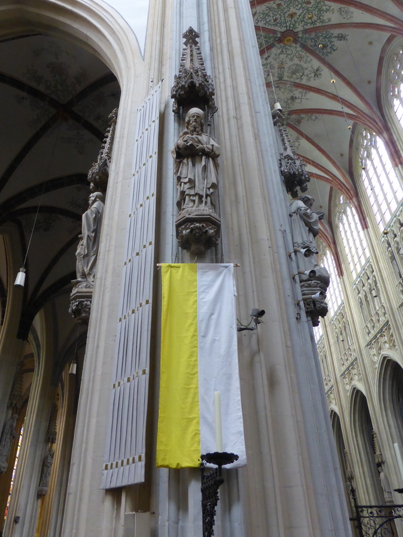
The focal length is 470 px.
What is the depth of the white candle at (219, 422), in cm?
248.4
